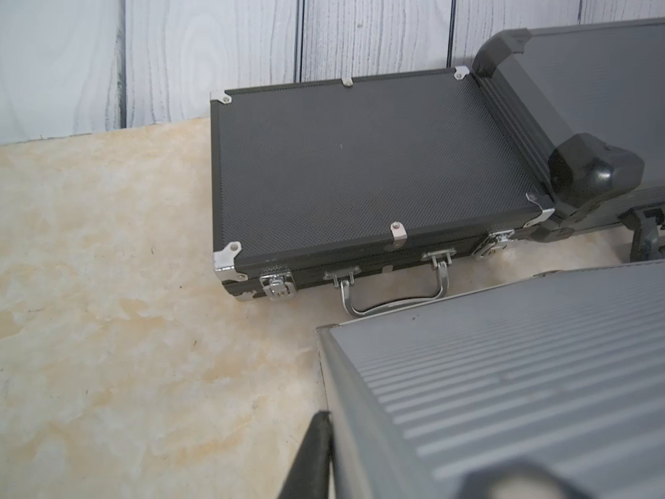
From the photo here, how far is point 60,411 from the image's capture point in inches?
8.12

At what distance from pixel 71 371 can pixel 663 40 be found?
0.624m

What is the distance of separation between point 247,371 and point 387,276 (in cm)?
14.4

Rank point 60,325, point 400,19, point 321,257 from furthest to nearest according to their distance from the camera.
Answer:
point 400,19 > point 60,325 > point 321,257

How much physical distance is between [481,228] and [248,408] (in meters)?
0.224

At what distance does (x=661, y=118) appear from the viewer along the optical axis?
9.29 inches

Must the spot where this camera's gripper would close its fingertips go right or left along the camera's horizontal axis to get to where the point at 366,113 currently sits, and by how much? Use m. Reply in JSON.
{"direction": "right", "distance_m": 0.032}

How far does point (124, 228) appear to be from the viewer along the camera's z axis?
274mm

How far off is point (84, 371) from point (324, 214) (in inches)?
8.69

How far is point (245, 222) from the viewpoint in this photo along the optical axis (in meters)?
0.206

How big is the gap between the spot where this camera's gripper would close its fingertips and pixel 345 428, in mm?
26

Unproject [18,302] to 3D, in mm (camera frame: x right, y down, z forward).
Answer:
(-265, 42, 237)

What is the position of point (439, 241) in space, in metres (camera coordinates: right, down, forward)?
(0.085, -0.006, 0.222)

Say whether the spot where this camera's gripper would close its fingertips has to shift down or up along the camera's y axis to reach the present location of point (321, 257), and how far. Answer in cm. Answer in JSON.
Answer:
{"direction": "up", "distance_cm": 4.7}

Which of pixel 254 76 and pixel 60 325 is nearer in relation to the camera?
pixel 60 325

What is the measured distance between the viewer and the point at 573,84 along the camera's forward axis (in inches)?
9.87

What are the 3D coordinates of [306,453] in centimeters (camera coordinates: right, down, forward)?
(-0.7, 5.0, 7.2)

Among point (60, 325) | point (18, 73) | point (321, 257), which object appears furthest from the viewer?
point (18, 73)

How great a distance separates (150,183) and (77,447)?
0.728 ft

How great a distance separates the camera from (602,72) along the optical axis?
0.258 metres

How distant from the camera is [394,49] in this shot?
377 mm

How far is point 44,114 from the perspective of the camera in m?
0.300

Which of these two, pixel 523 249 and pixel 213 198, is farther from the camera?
pixel 523 249

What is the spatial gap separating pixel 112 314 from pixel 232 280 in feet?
0.400

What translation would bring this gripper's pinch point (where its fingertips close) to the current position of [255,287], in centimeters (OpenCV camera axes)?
(-6.2, -2.4, 12.9)

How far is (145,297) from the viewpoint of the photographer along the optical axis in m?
0.245

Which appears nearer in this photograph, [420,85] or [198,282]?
[198,282]
